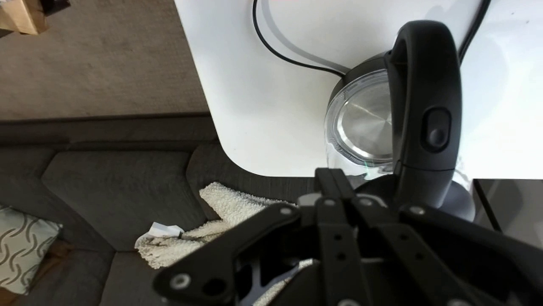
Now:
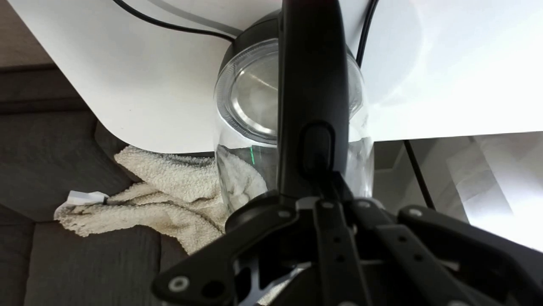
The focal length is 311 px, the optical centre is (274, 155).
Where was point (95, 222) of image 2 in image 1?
[168, 255]
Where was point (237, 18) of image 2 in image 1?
[348, 58]
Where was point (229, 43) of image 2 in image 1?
[339, 78]
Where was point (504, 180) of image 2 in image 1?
out of view
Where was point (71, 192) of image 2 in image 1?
[154, 223]
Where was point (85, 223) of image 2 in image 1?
[159, 254]
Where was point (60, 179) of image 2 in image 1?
[149, 210]
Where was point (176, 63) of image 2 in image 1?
[293, 94]
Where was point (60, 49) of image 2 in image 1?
[211, 80]
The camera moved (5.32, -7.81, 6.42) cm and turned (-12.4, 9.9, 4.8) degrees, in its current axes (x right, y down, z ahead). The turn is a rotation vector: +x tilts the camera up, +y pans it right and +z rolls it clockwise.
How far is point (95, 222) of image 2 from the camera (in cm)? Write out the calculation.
Same point in image 1: (168, 255)
Lens distortion: small
Corrected for the turn = (168, 255) rotated by (12.4, -9.9, -4.8) degrees = (117, 200)
Shift in x = 117 − 95 = 22 px
Pixels from centre = 117 − 274 = -157 px
Depth = (focal length × move right − pixels from centre × move ahead) / shift = (311 × 5.32 − (-157) × 6.42) / 22 = (1654.52 − (-1007.94)) / 22 = 2662.46 / 22 = 121.0 cm
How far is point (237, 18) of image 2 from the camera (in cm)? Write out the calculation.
Same point in image 1: (348, 58)
Lens distortion: small
Corrected for the turn = (348, 58) rotated by (12.4, -9.9, -4.8) degrees = (285, -23)
Shift in x = 285 − 237 = 48 px
Pixels from centre = 285 − 274 = 11 px
Depth = (focal length × move right − pixels from centre × move ahead) / shift = (311 × 5.32 − 11 × 6.42) / 48 = (1654.52 − 70.62) / 48 = 1583.9 / 48 = 33.0 cm
